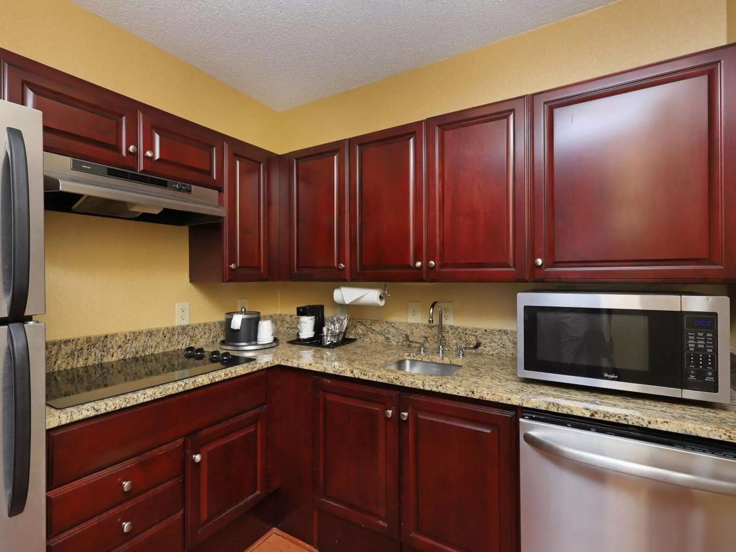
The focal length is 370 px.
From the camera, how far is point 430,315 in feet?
6.31

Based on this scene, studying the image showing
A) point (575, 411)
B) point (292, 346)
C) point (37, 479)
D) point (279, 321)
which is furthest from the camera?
point (279, 321)

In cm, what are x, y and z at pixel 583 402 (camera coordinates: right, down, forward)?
(72, 42, 125)

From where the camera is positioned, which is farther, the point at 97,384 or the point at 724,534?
the point at 97,384

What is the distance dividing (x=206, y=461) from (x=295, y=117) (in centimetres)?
227

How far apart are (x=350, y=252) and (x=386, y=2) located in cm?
117

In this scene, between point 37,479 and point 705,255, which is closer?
point 37,479

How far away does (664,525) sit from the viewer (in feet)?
3.59

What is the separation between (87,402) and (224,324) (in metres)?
1.12

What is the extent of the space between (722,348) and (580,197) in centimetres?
65

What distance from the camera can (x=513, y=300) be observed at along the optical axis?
1.92m

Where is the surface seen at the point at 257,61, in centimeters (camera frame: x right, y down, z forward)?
(-64, -123, 209)

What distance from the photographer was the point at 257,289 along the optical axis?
258 cm

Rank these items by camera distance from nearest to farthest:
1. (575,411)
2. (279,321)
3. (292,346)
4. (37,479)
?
(37,479), (575,411), (292,346), (279,321)

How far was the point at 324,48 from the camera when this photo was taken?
1.99 m

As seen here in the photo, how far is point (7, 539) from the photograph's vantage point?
935 mm

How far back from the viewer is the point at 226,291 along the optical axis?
7.74 feet

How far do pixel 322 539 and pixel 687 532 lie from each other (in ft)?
4.79

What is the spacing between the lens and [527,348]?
144cm

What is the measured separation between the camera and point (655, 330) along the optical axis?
1246mm

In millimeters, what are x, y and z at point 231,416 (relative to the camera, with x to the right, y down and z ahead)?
(-625, 645, 1662)

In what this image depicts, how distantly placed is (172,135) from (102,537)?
1637 mm

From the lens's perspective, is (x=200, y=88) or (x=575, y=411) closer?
(x=575, y=411)
